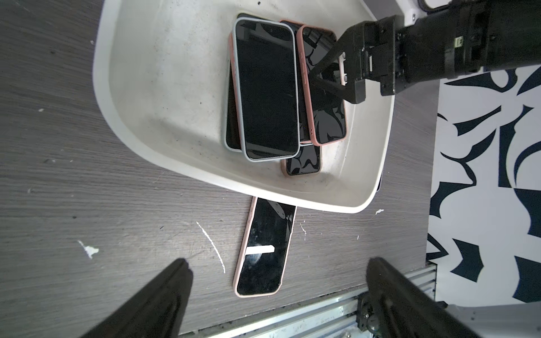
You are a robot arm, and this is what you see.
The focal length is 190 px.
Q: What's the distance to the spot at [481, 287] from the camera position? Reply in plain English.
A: Its depth is about 523 mm.
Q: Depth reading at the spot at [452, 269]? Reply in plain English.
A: Around 575 mm.
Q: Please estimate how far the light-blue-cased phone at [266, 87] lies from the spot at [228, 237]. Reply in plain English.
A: I'd say 188 mm.
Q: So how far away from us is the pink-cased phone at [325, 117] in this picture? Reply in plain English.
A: Its depth is about 265 mm.
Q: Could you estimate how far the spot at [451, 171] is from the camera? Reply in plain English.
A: Depth: 599 mm.
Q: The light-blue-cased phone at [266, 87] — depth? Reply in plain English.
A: It's roughly 230 mm from the lens.
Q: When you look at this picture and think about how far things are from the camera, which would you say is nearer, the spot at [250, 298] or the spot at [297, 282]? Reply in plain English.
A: Closer: the spot at [250, 298]
